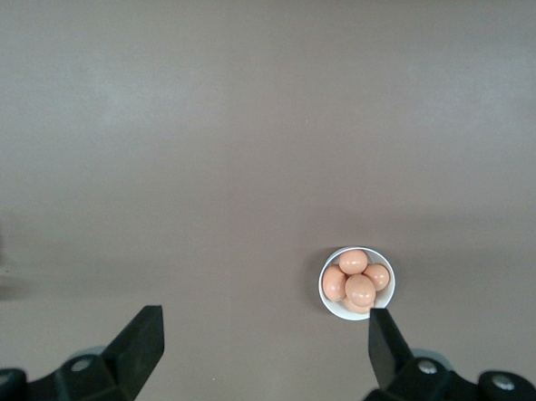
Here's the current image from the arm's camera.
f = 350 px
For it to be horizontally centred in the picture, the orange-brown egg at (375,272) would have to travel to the left.
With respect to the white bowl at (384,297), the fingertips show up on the left side of the frame.
